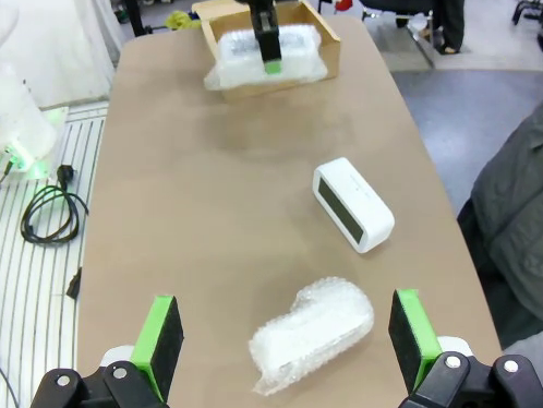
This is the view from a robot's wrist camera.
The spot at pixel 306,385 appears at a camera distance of 470 mm.
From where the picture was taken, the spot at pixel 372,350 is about 491 mm away.
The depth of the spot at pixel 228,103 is 754 mm.
